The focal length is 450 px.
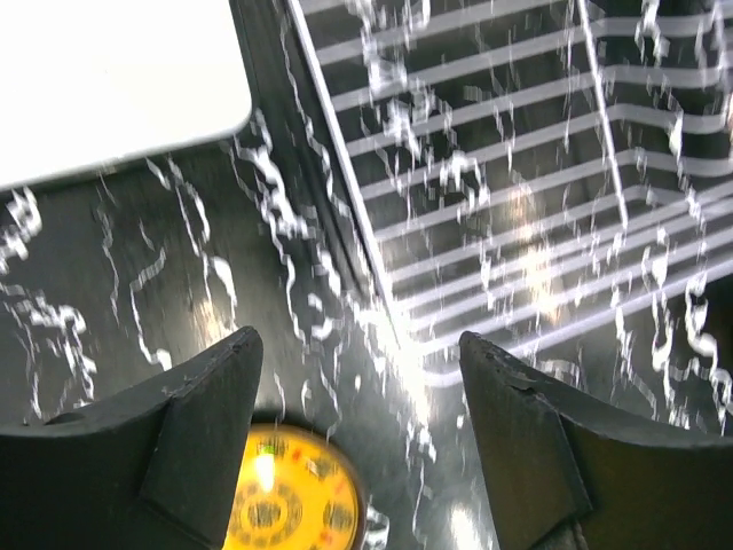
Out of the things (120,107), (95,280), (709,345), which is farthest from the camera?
(709,345)

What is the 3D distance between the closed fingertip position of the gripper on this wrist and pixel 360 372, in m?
0.19

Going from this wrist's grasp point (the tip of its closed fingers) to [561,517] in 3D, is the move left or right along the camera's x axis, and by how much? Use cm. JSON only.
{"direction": "right", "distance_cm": 3.4}

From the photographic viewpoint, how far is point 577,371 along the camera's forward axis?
14.51 inches

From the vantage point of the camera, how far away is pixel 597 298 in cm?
36.3

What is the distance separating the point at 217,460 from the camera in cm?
10.3

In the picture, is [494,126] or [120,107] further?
[494,126]

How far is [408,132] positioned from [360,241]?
3.31 inches

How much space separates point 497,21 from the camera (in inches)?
12.52

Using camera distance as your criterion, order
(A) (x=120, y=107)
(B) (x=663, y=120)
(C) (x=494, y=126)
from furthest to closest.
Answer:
1. (B) (x=663, y=120)
2. (C) (x=494, y=126)
3. (A) (x=120, y=107)

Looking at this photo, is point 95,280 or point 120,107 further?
point 95,280

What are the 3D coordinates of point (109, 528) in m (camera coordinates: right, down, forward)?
(-0.038, 0.036, 0.064)

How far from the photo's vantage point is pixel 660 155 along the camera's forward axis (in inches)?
14.11

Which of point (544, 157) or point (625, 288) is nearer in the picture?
point (544, 157)

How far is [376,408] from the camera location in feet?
1.11

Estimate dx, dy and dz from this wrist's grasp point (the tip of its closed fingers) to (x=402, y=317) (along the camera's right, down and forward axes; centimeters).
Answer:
(2.7, 0.9, 18.3)

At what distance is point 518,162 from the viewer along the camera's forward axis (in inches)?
13.18

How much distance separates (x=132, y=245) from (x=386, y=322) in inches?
7.10

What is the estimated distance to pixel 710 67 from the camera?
0.36 m

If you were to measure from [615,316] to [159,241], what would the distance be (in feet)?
1.17

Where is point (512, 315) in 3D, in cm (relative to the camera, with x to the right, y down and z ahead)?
(11.3, 2.9, 35.0)

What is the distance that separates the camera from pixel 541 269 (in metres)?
0.35

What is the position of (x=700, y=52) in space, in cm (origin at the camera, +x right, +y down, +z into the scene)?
(26.6, -18.2, 35.4)

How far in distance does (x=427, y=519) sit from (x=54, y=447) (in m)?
0.36

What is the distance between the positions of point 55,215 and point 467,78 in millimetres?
291

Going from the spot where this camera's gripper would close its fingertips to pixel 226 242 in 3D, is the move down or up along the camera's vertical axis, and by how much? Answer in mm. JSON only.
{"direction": "up", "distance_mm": 44}

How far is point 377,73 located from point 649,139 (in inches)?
8.94
